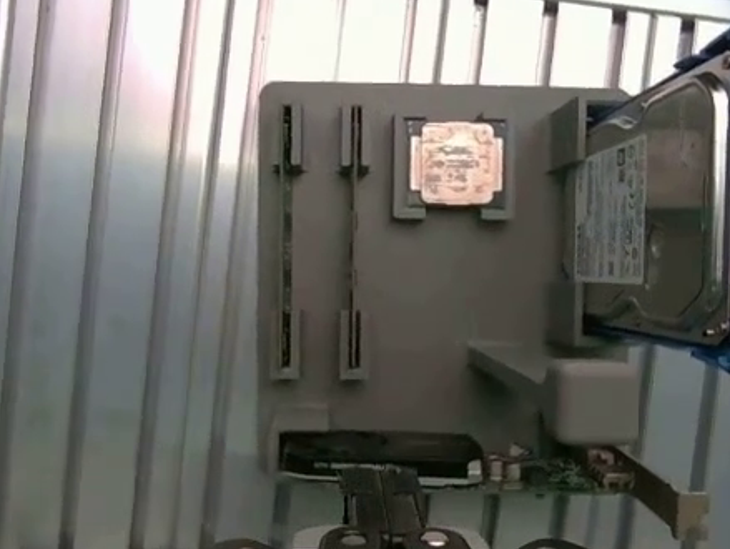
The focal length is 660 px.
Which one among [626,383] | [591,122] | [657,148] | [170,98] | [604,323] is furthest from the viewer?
[170,98]

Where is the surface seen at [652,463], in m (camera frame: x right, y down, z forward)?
(0.167, 0.110, 0.380)

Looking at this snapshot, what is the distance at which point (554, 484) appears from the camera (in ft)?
0.966

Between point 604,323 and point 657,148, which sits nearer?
point 657,148

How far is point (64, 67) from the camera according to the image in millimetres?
357

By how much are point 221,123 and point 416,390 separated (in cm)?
18.3

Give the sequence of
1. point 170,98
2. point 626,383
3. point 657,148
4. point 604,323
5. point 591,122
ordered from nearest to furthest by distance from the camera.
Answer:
point 626,383
point 657,148
point 604,323
point 591,122
point 170,98

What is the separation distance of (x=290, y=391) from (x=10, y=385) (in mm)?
156

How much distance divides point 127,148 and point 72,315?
97 millimetres

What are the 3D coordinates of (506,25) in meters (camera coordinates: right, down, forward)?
(0.079, -0.140, 0.373)

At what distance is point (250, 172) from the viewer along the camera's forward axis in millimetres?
364

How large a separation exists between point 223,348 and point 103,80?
162mm

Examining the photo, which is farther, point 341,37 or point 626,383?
point 341,37

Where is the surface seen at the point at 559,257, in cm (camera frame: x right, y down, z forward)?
(10.8, -1.0, 36.8)

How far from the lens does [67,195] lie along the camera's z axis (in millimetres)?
357

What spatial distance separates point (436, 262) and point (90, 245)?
19.1 cm

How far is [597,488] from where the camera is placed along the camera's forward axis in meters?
0.296

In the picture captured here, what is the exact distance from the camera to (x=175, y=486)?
1.183ft

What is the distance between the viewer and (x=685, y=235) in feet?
0.794

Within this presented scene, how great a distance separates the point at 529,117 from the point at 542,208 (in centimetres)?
5.1

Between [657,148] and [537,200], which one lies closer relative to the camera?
[657,148]

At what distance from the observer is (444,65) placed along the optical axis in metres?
0.371

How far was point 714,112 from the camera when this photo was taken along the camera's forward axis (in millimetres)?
227
